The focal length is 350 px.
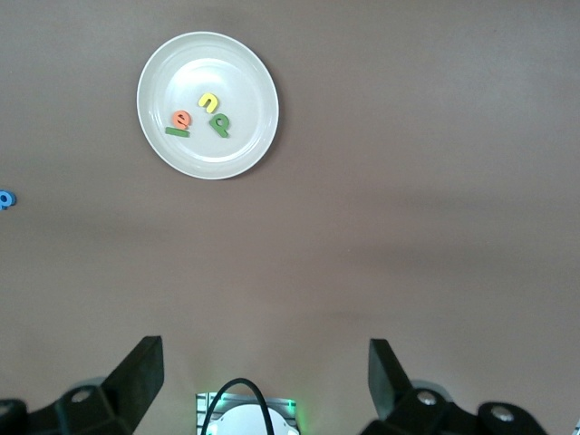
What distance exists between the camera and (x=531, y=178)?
54.1 centimetres

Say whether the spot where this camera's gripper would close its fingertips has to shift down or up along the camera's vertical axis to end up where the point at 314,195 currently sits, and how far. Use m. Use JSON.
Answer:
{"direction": "up", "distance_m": 0.097}

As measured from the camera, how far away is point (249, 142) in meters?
0.521

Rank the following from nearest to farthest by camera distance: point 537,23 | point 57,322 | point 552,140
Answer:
1. point 537,23
2. point 552,140
3. point 57,322

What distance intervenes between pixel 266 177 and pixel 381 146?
181mm

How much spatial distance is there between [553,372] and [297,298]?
1.635 feet

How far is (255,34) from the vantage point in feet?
1.581

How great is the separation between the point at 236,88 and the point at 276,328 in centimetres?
40.8

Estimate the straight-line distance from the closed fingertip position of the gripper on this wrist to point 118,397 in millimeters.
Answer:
68

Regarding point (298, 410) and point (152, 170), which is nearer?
point (152, 170)

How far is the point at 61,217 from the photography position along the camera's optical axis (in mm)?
572

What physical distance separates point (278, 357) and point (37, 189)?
0.497 m

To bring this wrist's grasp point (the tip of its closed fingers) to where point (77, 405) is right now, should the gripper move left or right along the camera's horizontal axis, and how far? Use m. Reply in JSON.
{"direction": "left", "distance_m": 0.051}

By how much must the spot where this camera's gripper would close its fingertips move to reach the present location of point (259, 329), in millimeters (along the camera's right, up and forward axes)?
(-48, -139, 466)

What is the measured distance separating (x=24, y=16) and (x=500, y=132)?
695 millimetres

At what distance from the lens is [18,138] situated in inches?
20.86

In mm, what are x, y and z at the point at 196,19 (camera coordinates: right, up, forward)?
(-132, 273, 477)

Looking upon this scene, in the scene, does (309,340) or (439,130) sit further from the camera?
(309,340)

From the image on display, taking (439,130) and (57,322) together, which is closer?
(439,130)

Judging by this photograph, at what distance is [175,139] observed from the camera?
522mm

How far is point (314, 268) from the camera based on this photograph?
591 mm

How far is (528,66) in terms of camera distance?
1.614ft

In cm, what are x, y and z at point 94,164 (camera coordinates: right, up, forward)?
(-30.8, 8.5, 54.2)

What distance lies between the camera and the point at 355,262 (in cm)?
58.7

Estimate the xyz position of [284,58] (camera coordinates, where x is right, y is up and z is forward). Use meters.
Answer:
(-0.012, 0.226, 0.491)

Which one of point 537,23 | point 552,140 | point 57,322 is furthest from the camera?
point 57,322

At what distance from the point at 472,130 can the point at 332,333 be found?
408mm
